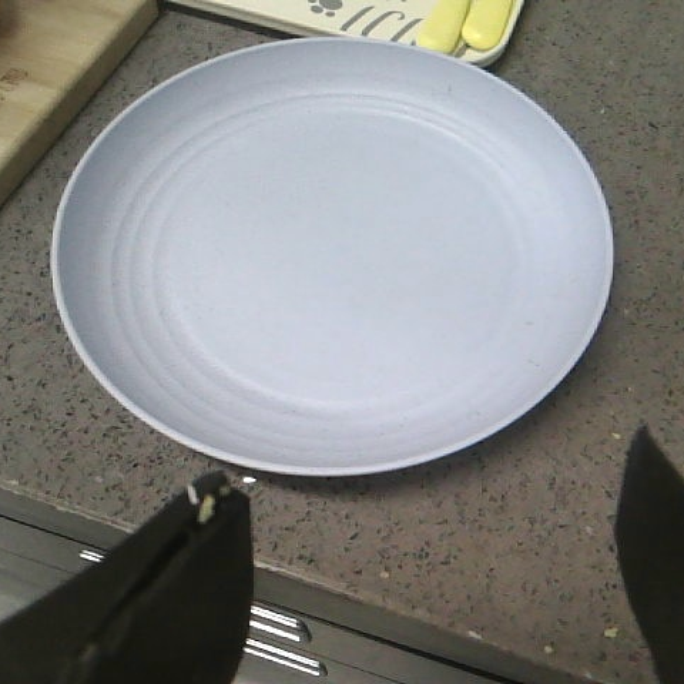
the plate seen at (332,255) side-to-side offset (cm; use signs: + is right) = -4.2
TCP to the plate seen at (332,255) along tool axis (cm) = 21.1
